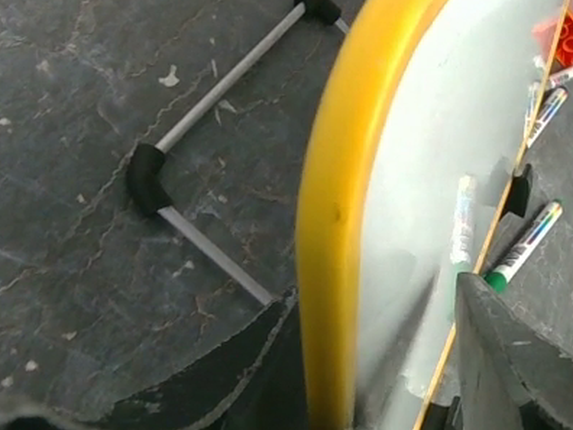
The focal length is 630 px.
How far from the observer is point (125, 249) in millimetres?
225

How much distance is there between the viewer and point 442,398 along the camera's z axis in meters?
0.283

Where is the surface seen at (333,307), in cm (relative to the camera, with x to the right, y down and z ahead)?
(0.7, 1.3, 8.5)

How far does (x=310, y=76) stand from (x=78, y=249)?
0.141 metres

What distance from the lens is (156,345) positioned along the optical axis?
0.220 metres

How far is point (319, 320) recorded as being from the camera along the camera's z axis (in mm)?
87

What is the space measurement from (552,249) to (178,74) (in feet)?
0.846

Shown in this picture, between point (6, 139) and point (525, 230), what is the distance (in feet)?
0.931

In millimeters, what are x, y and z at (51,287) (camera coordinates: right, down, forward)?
(-71, 22, 208)

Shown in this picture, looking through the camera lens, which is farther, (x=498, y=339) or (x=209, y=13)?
(x=209, y=13)

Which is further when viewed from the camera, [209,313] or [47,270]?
[209,313]

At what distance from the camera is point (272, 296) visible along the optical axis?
25.1 centimetres

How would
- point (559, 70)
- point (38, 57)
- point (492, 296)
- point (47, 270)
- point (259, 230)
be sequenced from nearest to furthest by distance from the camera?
point (492, 296) → point (47, 270) → point (38, 57) → point (259, 230) → point (559, 70)

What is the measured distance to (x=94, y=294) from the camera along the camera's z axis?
0.214 metres

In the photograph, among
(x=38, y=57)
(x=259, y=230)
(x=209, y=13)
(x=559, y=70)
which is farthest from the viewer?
(x=559, y=70)

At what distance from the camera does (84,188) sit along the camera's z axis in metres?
0.224

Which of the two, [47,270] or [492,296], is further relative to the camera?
[47,270]

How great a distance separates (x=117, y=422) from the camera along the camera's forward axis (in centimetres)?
7.2

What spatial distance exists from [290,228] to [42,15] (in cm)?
11.9

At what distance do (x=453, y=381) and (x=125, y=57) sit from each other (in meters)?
0.202

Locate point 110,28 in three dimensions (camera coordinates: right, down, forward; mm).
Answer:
(-65, -70, 250)

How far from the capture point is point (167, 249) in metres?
0.234

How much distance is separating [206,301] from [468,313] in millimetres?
136
